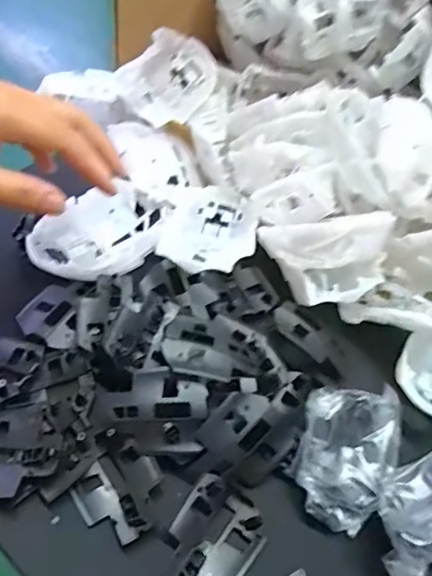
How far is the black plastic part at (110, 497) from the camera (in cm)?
31.4
